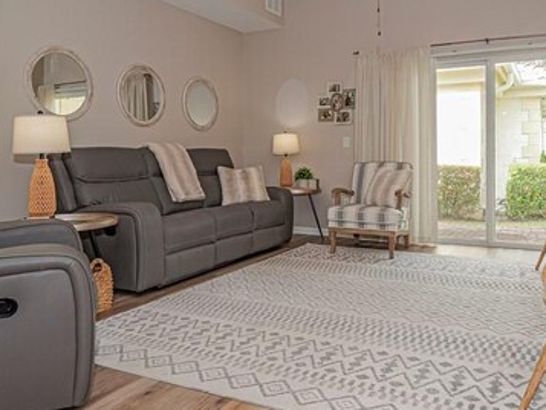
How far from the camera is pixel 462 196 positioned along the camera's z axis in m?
5.31

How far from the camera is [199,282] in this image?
156 inches

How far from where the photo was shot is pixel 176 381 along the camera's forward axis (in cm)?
229

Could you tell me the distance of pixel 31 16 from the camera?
3.90m

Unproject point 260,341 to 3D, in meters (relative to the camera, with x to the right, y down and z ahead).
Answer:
(-0.05, 0.72, 2.68)

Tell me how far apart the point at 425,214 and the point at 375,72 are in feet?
5.67

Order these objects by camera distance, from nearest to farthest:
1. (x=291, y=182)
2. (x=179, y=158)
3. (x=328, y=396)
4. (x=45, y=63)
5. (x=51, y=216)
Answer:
(x=328, y=396) → (x=51, y=216) → (x=45, y=63) → (x=179, y=158) → (x=291, y=182)

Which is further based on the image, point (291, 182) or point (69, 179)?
point (291, 182)

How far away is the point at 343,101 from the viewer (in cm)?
574

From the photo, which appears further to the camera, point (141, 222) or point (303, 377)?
point (141, 222)

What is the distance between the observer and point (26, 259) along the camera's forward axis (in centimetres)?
187

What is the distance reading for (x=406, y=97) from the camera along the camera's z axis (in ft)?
17.1

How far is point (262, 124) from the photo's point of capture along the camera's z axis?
6392 mm

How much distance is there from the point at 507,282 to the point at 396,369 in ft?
6.20

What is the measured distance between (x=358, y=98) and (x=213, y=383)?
408 cm

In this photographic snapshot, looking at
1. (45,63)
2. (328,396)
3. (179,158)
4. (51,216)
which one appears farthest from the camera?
(179,158)

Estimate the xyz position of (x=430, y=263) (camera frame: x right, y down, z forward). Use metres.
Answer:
(1.45, 0.53, 4.36)

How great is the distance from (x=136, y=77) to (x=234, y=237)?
1900 mm

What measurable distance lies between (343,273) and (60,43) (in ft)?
10.0

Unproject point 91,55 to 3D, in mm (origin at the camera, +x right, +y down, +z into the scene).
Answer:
(-1604, -1345, 4390)

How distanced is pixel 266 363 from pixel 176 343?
0.56m

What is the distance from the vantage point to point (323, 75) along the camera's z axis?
584 centimetres

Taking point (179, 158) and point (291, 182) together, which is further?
point (291, 182)
